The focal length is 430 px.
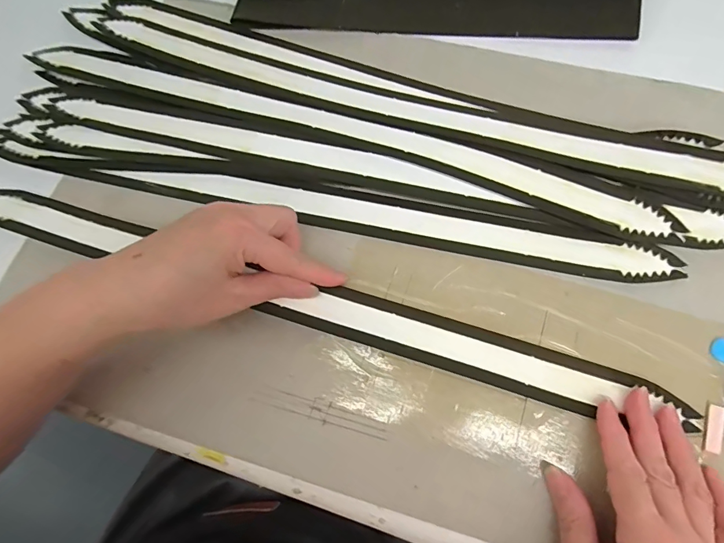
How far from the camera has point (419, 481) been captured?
27.6 cm

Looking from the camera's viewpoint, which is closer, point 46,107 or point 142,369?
point 142,369

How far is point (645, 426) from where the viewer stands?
250mm

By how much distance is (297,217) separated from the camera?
0.321 m

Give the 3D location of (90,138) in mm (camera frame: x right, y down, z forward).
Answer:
(-221, -109, 380)

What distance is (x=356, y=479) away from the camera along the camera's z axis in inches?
11.11

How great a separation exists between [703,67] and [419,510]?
41.3 cm

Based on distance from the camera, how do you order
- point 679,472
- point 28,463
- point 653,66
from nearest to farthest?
1. point 679,472
2. point 653,66
3. point 28,463

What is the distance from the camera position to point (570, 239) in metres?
0.302

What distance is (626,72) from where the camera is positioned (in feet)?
1.094

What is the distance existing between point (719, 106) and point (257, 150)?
378 millimetres

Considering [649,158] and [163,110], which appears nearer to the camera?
[649,158]

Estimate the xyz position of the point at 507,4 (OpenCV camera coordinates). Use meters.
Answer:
(0.129, -0.234, 0.366)

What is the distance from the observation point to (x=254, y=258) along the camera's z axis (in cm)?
27.6

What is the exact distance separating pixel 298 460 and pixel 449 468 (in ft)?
0.330

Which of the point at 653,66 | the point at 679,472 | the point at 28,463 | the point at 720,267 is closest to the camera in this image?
the point at 679,472

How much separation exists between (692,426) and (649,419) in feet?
0.113

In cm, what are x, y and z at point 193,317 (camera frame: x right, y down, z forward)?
(-10.1, 2.8, 27.3)

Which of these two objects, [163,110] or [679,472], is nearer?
[679,472]

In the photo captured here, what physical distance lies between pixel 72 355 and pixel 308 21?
1.070ft

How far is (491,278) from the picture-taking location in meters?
0.304

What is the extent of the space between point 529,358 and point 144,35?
1.389 feet

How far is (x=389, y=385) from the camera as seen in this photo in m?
0.297
